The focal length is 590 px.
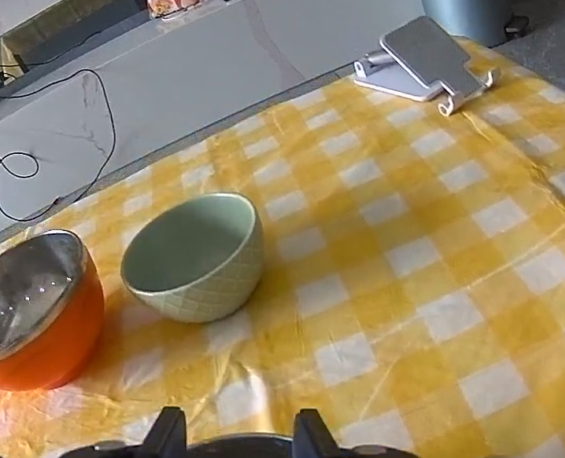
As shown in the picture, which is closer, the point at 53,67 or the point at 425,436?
the point at 425,436

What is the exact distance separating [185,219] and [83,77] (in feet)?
3.922

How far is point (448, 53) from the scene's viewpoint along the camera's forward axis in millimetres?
485

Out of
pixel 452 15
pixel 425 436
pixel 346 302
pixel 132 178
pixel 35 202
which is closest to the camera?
pixel 425 436

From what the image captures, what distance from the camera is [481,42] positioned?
1.400 metres

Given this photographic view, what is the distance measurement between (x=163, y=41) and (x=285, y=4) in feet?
1.082

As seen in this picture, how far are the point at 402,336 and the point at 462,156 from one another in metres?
0.168

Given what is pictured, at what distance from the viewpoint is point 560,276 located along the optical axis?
0.301 m

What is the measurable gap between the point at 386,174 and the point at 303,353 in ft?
0.546

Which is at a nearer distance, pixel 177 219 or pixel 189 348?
pixel 189 348

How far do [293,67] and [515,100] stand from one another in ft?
3.809

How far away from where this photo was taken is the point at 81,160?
5.050ft

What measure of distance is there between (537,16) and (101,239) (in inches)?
56.26

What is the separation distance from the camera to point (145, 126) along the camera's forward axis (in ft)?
5.056

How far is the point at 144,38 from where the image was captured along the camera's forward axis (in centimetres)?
146.3

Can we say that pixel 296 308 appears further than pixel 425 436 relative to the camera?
Yes

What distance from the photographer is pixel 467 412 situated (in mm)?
260

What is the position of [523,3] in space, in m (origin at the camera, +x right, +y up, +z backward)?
(0.716, 0.675, -1.555)

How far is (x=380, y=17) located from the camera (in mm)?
1536

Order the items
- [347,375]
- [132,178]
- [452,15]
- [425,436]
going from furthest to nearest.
[452,15]
[132,178]
[347,375]
[425,436]

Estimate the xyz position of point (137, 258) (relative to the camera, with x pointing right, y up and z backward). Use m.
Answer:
(-0.095, -0.019, -0.380)

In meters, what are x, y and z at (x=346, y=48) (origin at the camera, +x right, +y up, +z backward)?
(0.178, 0.496, -1.559)

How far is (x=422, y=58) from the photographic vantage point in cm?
48.1
